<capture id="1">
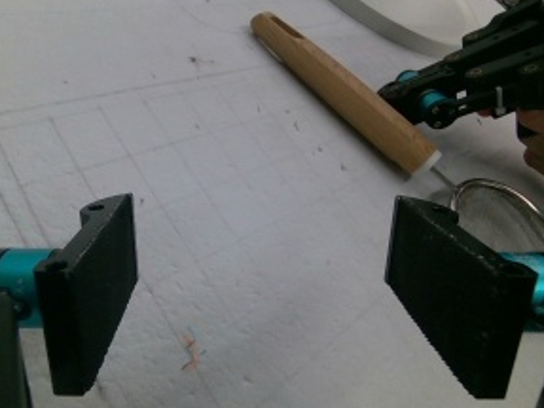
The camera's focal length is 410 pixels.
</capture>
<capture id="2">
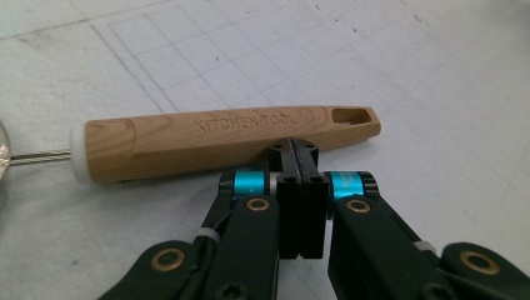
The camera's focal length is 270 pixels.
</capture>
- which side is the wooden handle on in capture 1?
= right
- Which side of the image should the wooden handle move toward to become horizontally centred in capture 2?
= right
